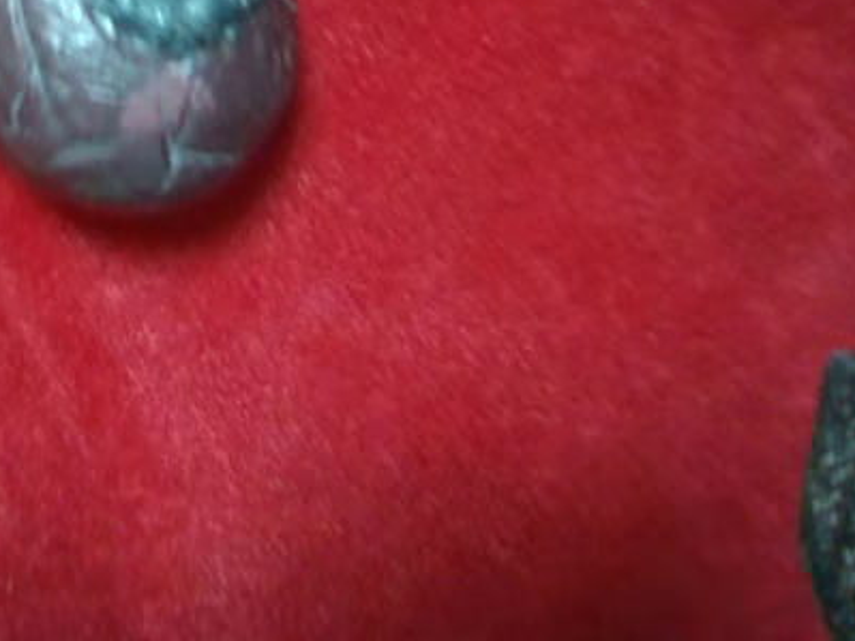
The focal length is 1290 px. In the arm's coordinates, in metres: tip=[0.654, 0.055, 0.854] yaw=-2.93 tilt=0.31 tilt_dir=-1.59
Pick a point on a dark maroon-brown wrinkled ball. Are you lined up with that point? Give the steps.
Dark maroon-brown wrinkled ball: at (118, 28)
Where the gripper would land: (232, 226)
Offset right in the picture: about -0.020 m
Offset up in the picture: about 0.040 m
Picture right, in the arm's axes = (cos(yaw), sin(yaw)) = (cos(-2.93), sin(-2.93)) = (-0.978, -0.210)
Picture up, in the arm's axes = (-sin(yaw), cos(yaw)) = (0.210, -0.978)
Move = offset right * picture right + offset up * picture up = -0.020 * (-0.978, -0.210) + 0.040 * (0.210, -0.978) = (0.028, -0.035) m
New position = tip + move = (0.654, 0.055) + (0.028, -0.035) = (0.682, 0.020) m
Distance to move = sqrt(0.028^2 + (-0.035)^2) = 0.045 m
Lined up (within 0.02 m)? 0.045 >= 0.02, so no
